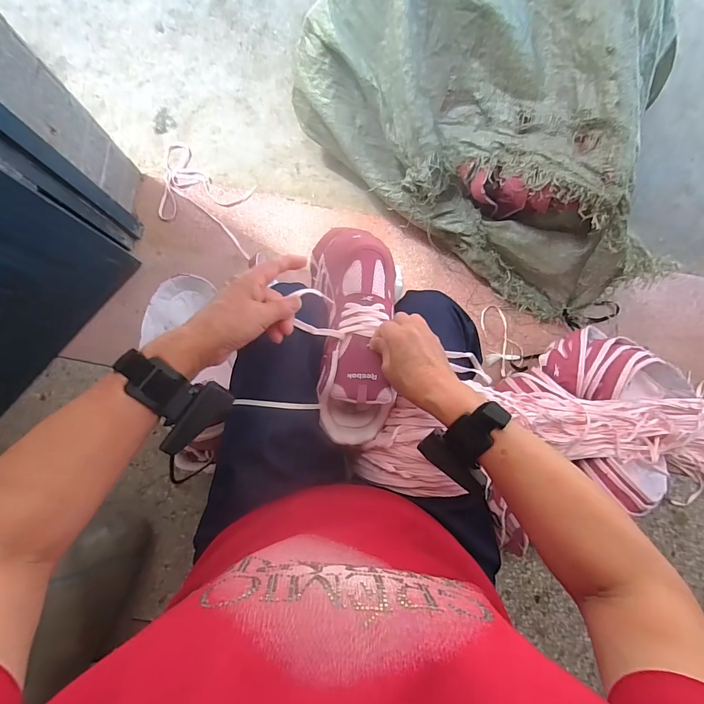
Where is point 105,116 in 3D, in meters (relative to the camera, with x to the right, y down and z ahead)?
(-0.687, -0.658, 1.082)

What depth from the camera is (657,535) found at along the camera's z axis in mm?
923

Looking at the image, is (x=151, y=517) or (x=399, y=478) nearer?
(x=399, y=478)

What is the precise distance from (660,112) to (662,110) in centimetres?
1.8

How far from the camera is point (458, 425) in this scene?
0.346 metres

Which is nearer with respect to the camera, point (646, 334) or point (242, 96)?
point (646, 334)

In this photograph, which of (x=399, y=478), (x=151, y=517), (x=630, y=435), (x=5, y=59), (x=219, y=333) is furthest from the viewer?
(x=151, y=517)

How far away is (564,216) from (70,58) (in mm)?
1457

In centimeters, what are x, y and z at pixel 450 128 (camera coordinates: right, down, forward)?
(21.3, -48.4, 83.7)

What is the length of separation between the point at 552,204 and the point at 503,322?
0.965ft

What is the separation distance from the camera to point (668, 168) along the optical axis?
1.213 metres

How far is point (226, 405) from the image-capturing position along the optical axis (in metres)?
0.356

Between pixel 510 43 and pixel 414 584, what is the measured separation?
947mm

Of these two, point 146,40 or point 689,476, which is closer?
point 689,476

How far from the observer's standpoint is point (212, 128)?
3.566 ft

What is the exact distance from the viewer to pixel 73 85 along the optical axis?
1106 millimetres

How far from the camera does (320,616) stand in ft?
0.633

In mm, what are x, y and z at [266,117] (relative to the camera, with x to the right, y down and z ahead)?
(-243, -669, 1106)

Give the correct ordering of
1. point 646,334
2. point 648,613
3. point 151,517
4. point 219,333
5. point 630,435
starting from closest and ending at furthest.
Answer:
point 648,613 < point 219,333 < point 630,435 < point 151,517 < point 646,334

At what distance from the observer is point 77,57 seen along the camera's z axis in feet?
3.805

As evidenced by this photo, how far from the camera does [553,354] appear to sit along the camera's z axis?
2.749 ft

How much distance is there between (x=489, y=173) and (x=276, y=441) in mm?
689

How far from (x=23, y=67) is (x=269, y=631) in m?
0.924
